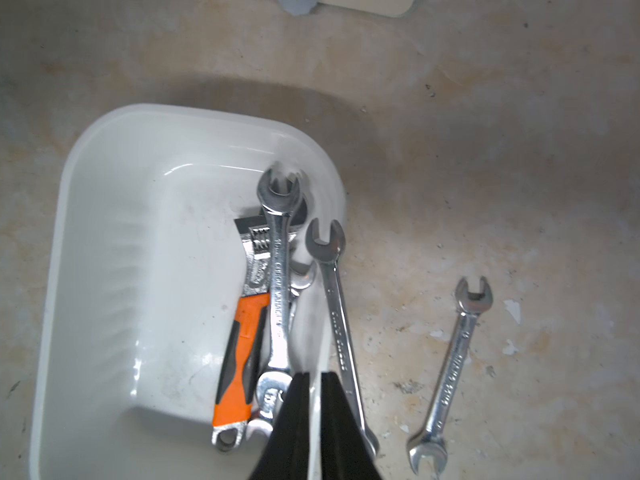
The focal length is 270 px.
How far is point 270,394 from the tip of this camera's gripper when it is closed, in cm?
12.0

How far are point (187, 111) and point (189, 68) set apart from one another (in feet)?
0.292

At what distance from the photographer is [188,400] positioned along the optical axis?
20.9 centimetres

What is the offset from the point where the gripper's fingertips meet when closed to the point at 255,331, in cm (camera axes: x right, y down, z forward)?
(-4.0, 1.2, 9.8)

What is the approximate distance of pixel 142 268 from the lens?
205mm

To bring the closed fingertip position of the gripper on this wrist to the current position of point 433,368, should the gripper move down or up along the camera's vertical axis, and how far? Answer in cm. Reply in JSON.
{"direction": "down", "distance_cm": 4.5}

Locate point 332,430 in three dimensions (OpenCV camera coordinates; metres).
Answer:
(0.003, 0.045, 0.070)

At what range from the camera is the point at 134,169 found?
7.04 inches

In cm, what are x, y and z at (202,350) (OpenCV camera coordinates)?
(-9.4, 8.2, 20.8)

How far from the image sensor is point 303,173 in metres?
0.193

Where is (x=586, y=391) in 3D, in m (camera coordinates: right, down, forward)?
(0.211, 0.112, 0.232)

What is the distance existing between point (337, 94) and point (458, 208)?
0.127m

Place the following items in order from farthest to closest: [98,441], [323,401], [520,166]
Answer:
[520,166], [98,441], [323,401]

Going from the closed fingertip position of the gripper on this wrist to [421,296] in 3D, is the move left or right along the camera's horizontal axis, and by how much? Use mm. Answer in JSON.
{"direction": "right", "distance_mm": 86}

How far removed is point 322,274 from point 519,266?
158mm

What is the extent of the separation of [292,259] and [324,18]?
0.584 ft

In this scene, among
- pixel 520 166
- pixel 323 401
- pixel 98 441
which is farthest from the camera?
pixel 520 166

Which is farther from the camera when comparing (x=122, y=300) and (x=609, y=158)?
(x=609, y=158)

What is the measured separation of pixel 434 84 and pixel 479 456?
0.910ft

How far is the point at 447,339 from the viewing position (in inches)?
8.78

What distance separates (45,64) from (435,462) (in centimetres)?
43.0

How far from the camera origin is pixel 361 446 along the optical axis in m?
0.066

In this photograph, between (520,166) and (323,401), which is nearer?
(323,401)

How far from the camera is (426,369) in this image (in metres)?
0.222

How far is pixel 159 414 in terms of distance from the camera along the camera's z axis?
0.208m

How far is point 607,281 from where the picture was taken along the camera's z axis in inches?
9.13
